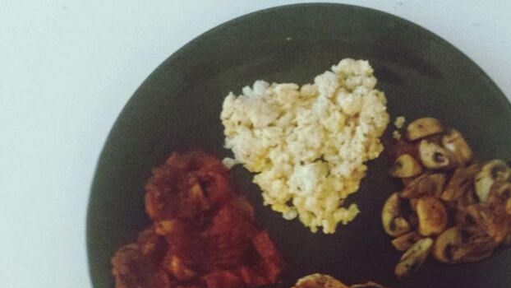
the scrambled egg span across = 0.10m
